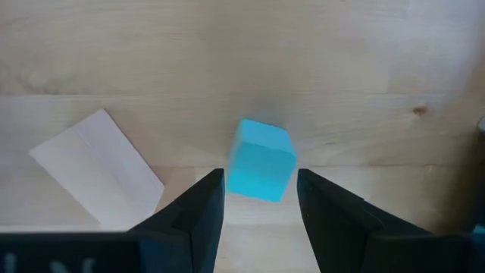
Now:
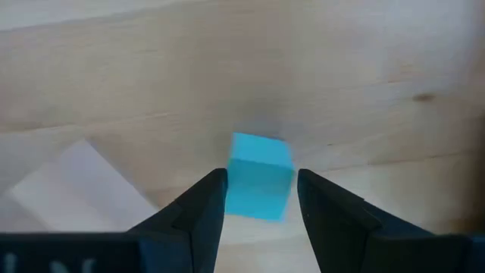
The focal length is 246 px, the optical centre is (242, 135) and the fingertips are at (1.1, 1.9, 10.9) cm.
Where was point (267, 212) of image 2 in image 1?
[267, 195]
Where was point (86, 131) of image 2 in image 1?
[104, 102]
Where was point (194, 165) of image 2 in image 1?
[201, 145]
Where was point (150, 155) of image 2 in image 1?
[162, 132]
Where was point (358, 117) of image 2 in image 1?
[357, 121]
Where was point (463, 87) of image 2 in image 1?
[456, 105]
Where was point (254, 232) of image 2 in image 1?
[253, 214]
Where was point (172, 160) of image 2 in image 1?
[182, 139]
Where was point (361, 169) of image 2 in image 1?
[356, 168]
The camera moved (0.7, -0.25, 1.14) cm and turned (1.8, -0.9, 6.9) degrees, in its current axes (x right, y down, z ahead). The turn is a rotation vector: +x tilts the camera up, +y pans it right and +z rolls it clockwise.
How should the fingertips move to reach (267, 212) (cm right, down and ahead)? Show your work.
Same point in image 1: (267, 195)
Lens distortion: small
Without the rotation = (267, 195) rotated by (-1.8, 0.9, -6.9) degrees = (279, 200)
Shift in x = 279 - 267 = 12 px
Pixels from centre = 279 - 242 = 37 px
Depth = (focal length * move right - pixels from centre * move ahead) / shift = (246 * 0.7 - 37 * 1.14) / 12 = (172.2 - 42.18) / 12 = 130.02 / 12 = 10.8 cm
Right of the camera = (x - centre x) * depth / focal length = (267 - 242) * 10.8 / 246 = 1.1 cm
Down from the camera = (y - centre y) * depth / focal length = (212 - 135) * 10.8 / 246 = 3.4 cm
Offset = (right, down, depth) - fingertips = (1.1, 3.4, 10.8) - (1.1, 1.9, 10.9) = (0.0, 1.5, -0.1) cm
Is that point where the fingertips would close? maybe
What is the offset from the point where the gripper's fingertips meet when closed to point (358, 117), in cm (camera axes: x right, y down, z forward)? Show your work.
Same point in image 1: (357, 121)
Lens distortion: small
Without the rotation = (357, 121) rotated by (-1.8, 0.9, -6.9) degrees = (359, 115)
Shift in y = 115 - 117 = -2 px, too small to triangulate
Depth by eye ~ 13.1 cm
Right of the camera = (x - centre x) * depth / focal length = (358 - 242) * 13.1 / 246 = 6.2 cm
Down from the camera = (y - centre y) * depth / focal length = (117 - 135) * 13.1 / 246 = -1.0 cm
Offset = (right, down, depth) - fingertips = (6.2, -1.0, 13.1) - (1.1, 1.9, 10.9) = (5.1, -2.9, 2.2) cm
Is that point where the fingertips would close? no
